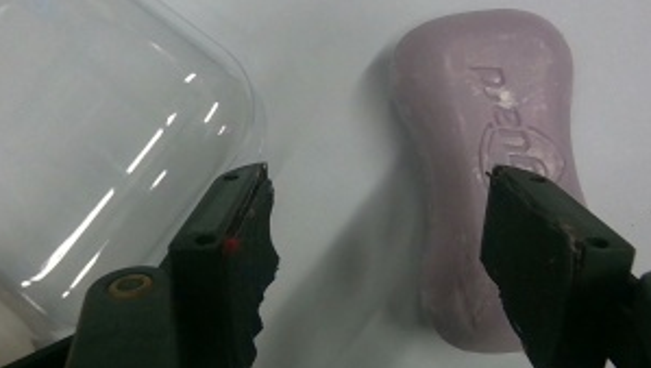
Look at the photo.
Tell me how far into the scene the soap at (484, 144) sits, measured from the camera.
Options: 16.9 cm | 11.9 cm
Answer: 11.9 cm
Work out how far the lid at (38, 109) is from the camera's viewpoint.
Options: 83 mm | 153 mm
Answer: 153 mm
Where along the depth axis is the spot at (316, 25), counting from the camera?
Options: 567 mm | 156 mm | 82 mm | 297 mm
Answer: 156 mm
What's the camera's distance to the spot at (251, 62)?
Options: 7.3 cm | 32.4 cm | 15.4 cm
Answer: 15.4 cm
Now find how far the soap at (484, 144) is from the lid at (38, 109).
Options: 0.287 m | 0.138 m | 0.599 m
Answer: 0.138 m
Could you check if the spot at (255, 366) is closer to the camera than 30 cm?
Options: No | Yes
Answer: Yes
